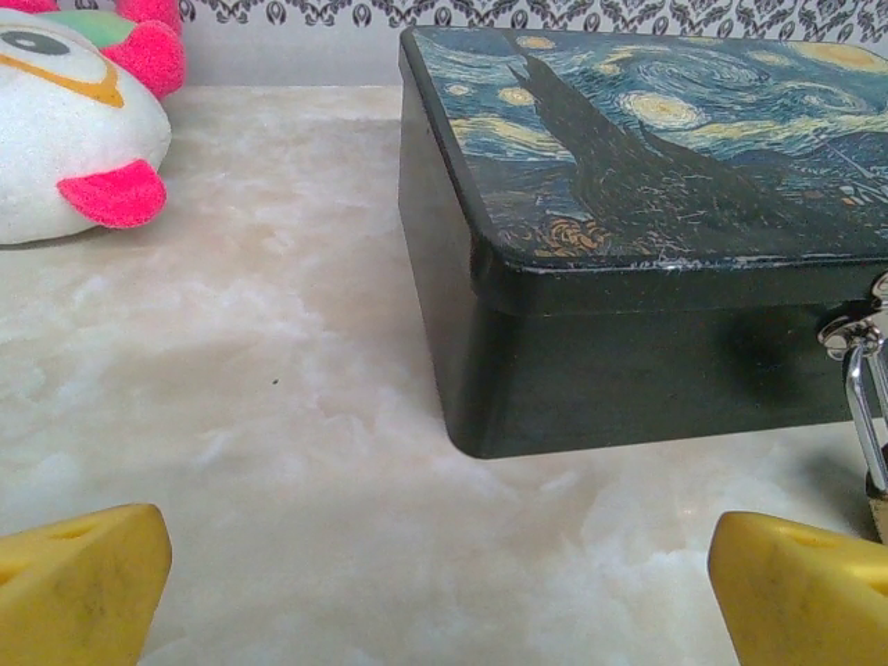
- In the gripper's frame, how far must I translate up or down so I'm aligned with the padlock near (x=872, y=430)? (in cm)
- 2.7cm down.
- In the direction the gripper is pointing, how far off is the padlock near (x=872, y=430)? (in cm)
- About 6.9cm.
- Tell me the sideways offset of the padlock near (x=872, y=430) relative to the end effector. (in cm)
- 13.4cm right.
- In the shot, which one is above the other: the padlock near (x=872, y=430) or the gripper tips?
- The padlock near (x=872, y=430).
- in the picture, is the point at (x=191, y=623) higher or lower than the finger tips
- Lower.
